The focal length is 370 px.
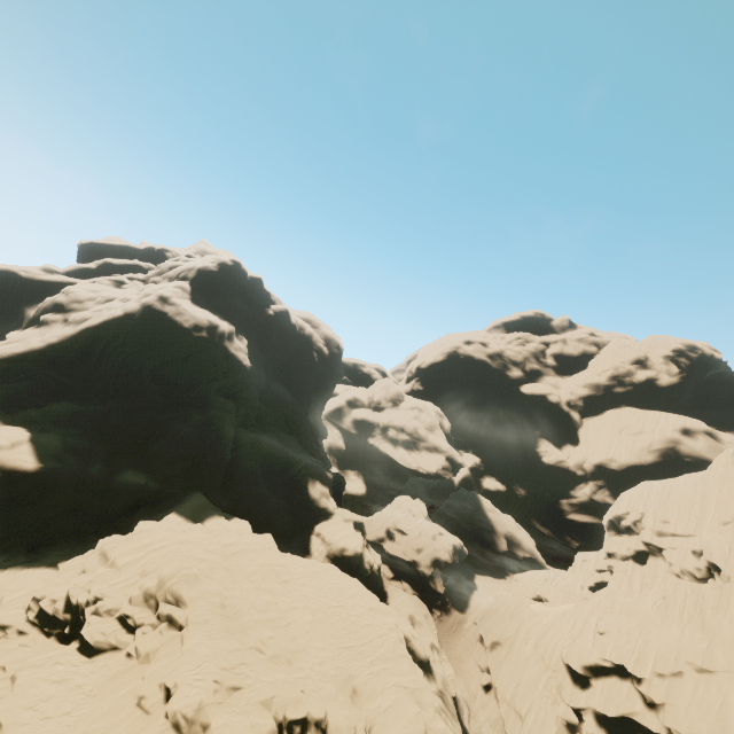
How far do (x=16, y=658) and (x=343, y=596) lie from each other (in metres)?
20.5

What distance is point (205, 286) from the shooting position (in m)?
51.4

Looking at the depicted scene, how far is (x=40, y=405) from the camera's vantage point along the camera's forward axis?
33.3m

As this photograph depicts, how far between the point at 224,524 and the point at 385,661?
16.4 m

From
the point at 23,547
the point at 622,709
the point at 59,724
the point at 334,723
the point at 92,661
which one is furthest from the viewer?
the point at 622,709

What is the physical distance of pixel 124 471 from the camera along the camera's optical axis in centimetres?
3309

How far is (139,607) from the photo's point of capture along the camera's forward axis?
20.3m

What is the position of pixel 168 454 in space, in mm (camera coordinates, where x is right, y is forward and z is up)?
(-19434, 35844, -8569)

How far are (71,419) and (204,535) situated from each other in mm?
17486

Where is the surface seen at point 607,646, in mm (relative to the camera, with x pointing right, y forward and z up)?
(23323, 35625, -27108)

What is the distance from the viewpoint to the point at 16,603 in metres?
20.2

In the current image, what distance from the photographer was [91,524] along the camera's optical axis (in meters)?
29.6

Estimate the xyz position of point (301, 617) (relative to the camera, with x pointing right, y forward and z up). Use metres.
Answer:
(-4.56, 25.38, -17.33)

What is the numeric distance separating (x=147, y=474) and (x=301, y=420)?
27.7 m

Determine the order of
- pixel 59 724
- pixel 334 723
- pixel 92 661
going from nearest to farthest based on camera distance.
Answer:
pixel 59 724, pixel 92 661, pixel 334 723

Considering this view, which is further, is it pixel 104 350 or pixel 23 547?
pixel 104 350

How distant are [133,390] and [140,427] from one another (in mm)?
4139

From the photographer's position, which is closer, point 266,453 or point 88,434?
point 88,434

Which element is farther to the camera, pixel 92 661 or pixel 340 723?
pixel 340 723

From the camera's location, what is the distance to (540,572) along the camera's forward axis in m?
55.5

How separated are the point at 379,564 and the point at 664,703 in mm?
26937

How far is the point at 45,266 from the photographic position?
1827 inches

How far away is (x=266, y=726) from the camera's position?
16672 mm
